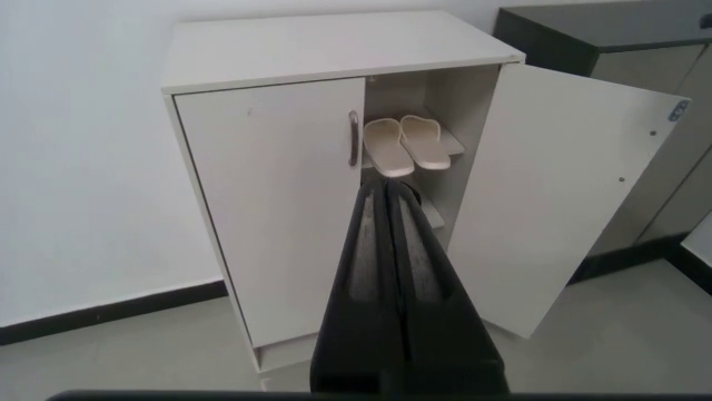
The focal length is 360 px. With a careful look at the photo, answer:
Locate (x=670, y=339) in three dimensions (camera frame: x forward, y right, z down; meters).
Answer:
(1.147, 1.002, 0.427)

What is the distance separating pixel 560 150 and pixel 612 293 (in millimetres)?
917

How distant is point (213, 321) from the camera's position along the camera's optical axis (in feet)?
3.50

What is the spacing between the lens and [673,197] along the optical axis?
1.08 m

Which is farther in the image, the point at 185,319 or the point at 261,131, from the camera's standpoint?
the point at 185,319

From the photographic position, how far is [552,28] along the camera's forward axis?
68.8 centimetres

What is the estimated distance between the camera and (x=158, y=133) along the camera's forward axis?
756 millimetres

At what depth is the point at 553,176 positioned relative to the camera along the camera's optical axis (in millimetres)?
640

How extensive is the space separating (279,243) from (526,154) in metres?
0.47

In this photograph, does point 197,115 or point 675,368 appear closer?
point 197,115

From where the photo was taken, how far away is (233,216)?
0.58m

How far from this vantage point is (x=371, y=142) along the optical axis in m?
0.72

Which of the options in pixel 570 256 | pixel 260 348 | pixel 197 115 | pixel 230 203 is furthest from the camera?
pixel 260 348

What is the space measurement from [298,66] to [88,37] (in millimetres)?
418

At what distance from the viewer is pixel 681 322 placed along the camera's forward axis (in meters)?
1.19

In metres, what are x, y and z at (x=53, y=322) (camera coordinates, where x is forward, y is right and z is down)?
(0.998, -0.824, 0.325)

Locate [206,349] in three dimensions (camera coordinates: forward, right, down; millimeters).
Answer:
(1013, -410, 403)

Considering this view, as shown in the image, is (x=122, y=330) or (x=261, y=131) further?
(x=122, y=330)

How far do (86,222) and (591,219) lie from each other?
1.06 metres

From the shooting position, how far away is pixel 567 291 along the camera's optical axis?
48.24 inches

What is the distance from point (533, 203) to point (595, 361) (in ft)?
2.34

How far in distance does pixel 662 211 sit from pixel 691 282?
431mm

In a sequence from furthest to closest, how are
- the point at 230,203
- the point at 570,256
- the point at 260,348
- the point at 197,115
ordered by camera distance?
the point at 260,348, the point at 570,256, the point at 230,203, the point at 197,115
